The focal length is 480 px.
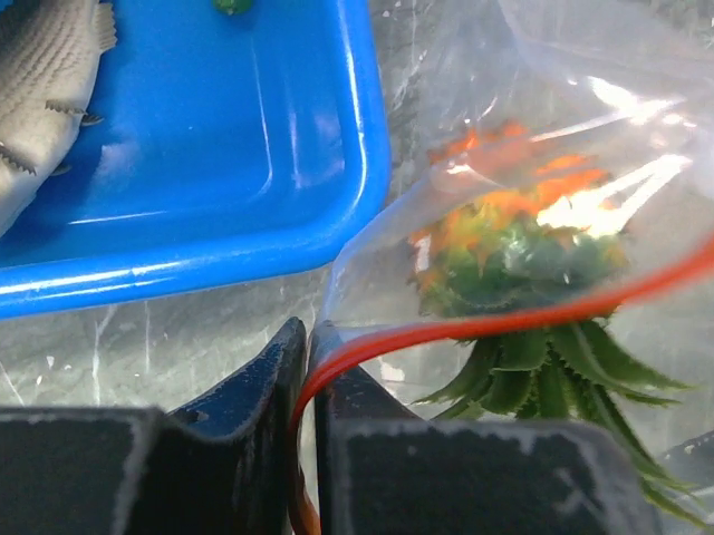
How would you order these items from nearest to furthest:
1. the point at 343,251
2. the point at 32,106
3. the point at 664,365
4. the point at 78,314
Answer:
1. the point at 343,251
2. the point at 32,106
3. the point at 78,314
4. the point at 664,365

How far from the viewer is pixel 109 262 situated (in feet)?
0.545

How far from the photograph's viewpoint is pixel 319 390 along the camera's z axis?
92 mm

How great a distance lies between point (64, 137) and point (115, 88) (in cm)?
5.0

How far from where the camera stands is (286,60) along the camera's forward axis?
270 millimetres

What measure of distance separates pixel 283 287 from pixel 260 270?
0.420 feet

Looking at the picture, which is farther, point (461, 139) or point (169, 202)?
point (461, 139)

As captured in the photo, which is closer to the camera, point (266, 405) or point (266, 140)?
point (266, 405)

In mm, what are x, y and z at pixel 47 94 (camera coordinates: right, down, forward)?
(-159, -89, 236)

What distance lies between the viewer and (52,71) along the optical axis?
24.1 cm

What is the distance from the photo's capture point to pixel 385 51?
0.314 meters

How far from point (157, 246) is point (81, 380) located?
0.161 m

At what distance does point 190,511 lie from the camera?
3.9 centimetres

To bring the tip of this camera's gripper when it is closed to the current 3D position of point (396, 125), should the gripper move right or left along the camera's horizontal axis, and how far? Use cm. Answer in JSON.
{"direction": "right", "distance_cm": 4.0}

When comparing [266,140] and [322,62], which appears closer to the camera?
[322,62]

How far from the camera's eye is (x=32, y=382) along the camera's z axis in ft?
0.896

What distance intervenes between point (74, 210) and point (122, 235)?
0.115 feet

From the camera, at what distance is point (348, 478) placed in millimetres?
32

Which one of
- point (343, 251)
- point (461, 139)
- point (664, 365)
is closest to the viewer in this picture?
point (343, 251)

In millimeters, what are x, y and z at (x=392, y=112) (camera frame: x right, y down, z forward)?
(23, -102, 317)

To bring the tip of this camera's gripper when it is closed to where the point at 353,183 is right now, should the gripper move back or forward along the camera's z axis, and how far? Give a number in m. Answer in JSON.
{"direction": "forward", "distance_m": 0.038}

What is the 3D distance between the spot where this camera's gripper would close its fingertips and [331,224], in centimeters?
5.0

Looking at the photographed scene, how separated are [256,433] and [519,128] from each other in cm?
31.8

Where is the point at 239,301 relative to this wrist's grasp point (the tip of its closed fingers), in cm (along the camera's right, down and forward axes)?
(-6.0, 0.3, 15.1)

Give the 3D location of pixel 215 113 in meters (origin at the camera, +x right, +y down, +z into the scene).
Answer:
(-0.086, -0.093, 0.287)

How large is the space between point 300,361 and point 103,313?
0.718ft

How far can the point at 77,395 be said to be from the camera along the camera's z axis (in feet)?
0.916
